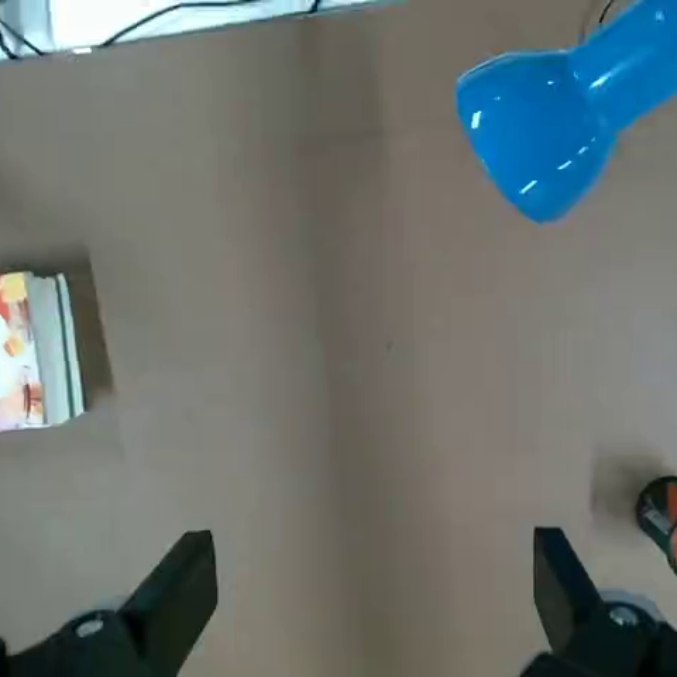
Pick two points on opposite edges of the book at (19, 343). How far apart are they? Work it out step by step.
Physical size ≈ 17.4 cm
Edge pixels: (19, 272), (19, 429)
Size in pixels = 429 - 272 = 157 px
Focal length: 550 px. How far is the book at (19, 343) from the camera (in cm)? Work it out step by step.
Distance = focal length · physical size / size in pixels = 550 · 17.4 / 157 = 61.0 cm
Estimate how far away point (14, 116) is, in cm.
62.7
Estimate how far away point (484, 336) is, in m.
0.63
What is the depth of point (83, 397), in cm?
65.8
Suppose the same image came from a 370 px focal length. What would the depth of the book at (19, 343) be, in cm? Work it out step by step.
Distance = focal length · physical size / size in pixels = 370 · 17.4 / 157 = 41.0 cm
